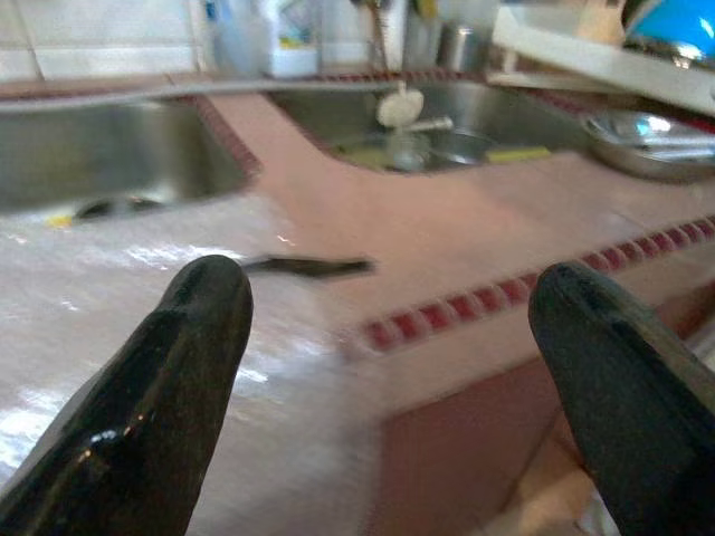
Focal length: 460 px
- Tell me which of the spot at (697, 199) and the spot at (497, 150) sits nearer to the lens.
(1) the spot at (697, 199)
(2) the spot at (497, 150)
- 1
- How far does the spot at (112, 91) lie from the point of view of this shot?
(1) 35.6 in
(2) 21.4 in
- 2
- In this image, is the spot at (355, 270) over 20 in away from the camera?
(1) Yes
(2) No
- 2
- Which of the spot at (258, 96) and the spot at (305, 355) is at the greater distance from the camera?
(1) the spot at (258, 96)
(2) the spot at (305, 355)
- 1
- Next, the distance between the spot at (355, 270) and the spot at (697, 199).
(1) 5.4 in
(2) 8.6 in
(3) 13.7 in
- 3
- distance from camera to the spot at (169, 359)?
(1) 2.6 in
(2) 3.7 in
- 1
